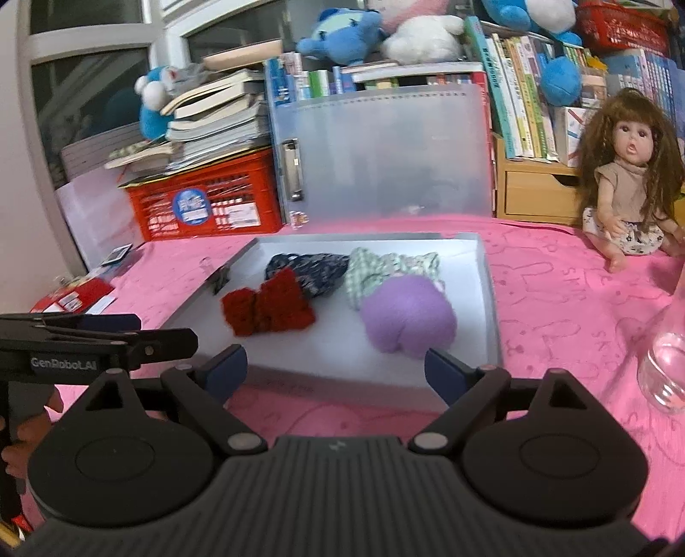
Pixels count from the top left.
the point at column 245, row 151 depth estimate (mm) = 479
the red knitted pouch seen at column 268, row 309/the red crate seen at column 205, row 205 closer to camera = red knitted pouch
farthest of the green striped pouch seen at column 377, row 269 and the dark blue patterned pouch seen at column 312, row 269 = dark blue patterned pouch
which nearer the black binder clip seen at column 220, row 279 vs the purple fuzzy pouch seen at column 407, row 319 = purple fuzzy pouch
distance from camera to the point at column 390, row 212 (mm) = 490
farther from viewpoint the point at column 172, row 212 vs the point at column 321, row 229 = point at column 172, row 212
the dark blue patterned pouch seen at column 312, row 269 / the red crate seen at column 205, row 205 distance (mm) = 359
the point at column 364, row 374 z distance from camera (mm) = 243
